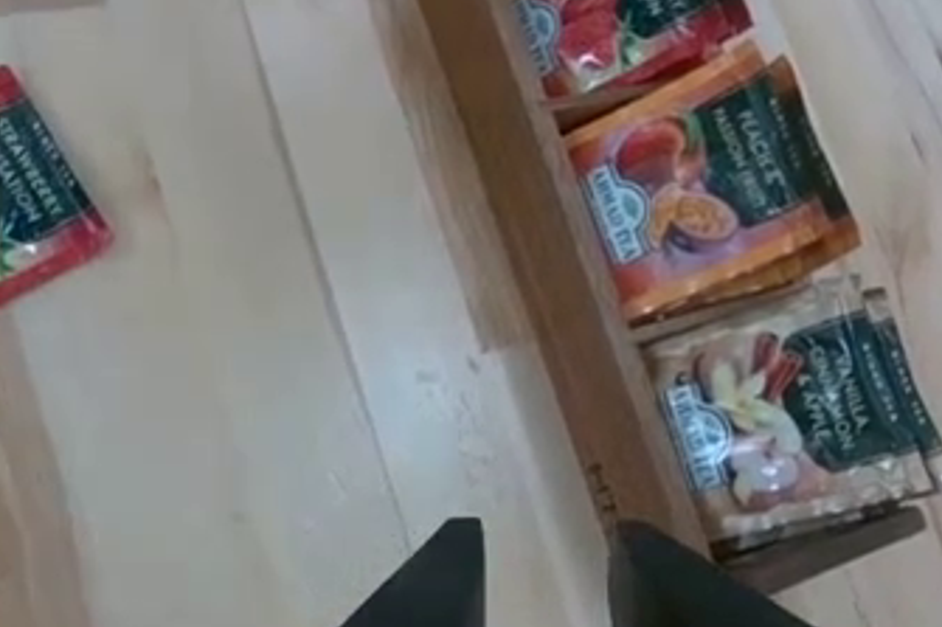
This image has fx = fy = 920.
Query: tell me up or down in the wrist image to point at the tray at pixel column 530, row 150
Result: Go up.
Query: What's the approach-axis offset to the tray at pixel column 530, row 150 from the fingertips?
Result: 20 cm from the fingertips.
